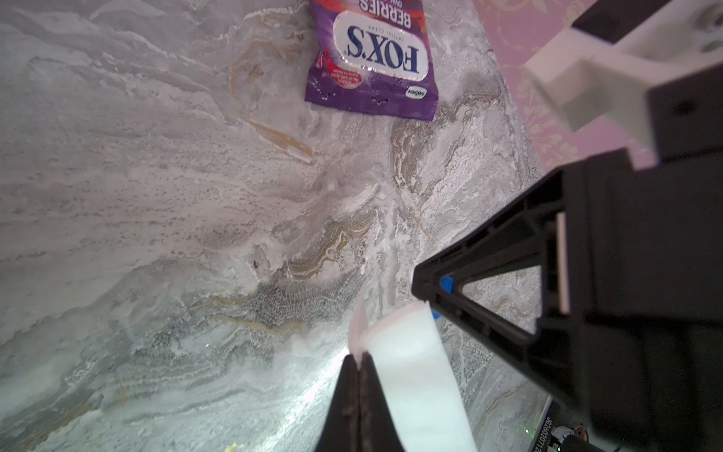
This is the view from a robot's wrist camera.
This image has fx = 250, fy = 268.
The point at column 469, row 204 and the point at column 243, row 60: which of them is farther from the lens? Use a full sentence.

Seen from the camera, of the point at column 469, row 204 and the point at column 243, row 60 the further one is the point at column 469, row 204.

What's the camera's distance to the point at column 145, row 228? Use a full sentence.

The z-distance from the camera to the point at column 145, row 228 is 14.8 centimetres.

Checking: how far is the point at column 541, row 337 from my camera right now? Use a full sentence.

The camera sees the point at column 541, row 337 at a depth of 7.1 centimetres.

Where along the depth axis is the point at column 212, row 416, counting from the camera? Use a full sentence.

In camera coordinates, the point at column 212, row 416 has a depth of 15.4 centimetres.

I need the actual distance from the point at column 226, row 258 to the point at column 212, row 416, not the on-screen one. Use a full sentence.

Going straight from the point at column 226, row 258 to the point at column 212, row 416 covers 9.0 centimetres.

What distance separates the point at column 226, row 258 from the camera? Use a full sentence.

The camera is separated from the point at column 226, row 258 by 16.6 centimetres.

